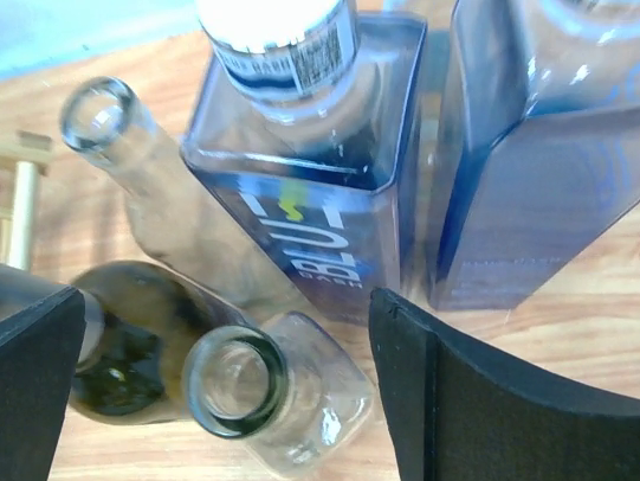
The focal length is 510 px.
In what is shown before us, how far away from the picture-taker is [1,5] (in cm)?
45.8

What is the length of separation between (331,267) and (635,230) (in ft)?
0.884

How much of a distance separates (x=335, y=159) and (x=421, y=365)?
5.8 cm

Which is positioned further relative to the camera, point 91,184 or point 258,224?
point 91,184

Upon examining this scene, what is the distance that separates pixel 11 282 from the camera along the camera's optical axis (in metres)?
0.137

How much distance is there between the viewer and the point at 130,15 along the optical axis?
1.639 feet

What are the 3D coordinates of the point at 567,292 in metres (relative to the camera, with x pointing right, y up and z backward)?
(0.168, -0.035, -0.378)

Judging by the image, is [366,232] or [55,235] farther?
[55,235]

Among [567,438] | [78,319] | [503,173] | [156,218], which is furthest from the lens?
[156,218]

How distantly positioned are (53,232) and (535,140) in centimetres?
44.3

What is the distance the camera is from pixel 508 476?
0.074 metres

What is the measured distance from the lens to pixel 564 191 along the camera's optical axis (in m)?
0.173

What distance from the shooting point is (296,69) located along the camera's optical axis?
4.31 inches

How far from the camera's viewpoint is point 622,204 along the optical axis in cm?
18.2

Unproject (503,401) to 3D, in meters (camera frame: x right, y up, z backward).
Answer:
(0.025, -0.023, -0.076)

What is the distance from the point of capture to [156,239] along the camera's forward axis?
227mm

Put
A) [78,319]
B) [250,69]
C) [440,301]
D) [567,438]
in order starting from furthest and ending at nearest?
[440,301] → [78,319] → [250,69] → [567,438]

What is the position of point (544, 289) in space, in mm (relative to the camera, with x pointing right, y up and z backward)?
(154, -34, -380)

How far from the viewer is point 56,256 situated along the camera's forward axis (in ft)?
1.471

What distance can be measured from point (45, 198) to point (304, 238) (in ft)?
1.292

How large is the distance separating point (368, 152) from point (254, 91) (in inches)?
1.40

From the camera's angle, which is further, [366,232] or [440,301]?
[440,301]

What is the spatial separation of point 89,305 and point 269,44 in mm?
125
